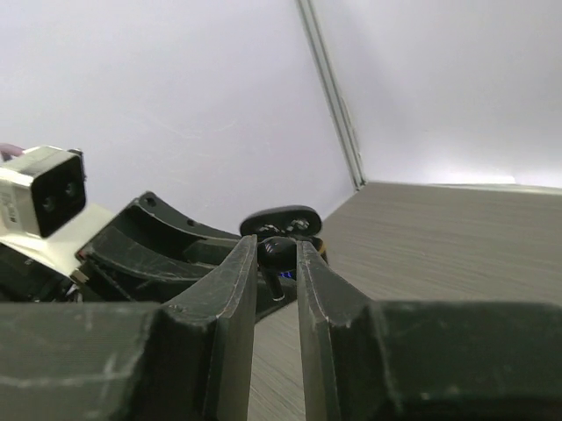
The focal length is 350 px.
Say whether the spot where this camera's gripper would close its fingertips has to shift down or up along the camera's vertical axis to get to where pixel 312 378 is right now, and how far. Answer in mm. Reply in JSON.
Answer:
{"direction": "down", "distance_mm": 17}

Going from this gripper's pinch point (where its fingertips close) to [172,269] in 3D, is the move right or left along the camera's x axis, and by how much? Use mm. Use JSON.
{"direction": "left", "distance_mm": 62}

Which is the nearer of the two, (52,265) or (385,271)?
(52,265)

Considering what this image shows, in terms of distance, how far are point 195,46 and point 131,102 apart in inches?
6.72

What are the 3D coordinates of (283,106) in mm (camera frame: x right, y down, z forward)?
(2, -244, 811)

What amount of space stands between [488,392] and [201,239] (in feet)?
0.717

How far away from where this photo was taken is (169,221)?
23.6cm

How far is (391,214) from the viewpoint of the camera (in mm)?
758

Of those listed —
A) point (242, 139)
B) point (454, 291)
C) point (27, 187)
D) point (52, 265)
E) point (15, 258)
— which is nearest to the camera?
point (27, 187)

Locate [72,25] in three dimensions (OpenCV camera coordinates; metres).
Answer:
(-0.334, -0.294, 0.542)

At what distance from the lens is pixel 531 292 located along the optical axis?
18.15 inches

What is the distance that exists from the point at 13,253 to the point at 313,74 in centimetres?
77.4

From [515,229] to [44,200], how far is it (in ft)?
2.150

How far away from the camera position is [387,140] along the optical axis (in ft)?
2.844

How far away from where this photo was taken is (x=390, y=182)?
34.98 inches

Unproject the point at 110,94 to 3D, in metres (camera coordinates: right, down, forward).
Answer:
(-0.296, -0.199, 0.587)

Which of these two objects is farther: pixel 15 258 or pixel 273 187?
pixel 273 187

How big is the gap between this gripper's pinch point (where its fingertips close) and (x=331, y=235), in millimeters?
633

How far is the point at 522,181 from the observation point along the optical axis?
2.253ft

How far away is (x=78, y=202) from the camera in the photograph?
21.2cm

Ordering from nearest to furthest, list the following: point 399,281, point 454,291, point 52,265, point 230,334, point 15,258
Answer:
point 230,334
point 52,265
point 15,258
point 454,291
point 399,281

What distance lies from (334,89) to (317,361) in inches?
35.17

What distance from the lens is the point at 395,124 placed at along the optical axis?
2.712 feet

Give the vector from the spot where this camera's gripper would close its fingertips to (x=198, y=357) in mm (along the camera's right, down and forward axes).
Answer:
(-9, 3, -100)

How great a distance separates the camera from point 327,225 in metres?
0.818

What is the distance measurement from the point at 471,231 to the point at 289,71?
0.525m
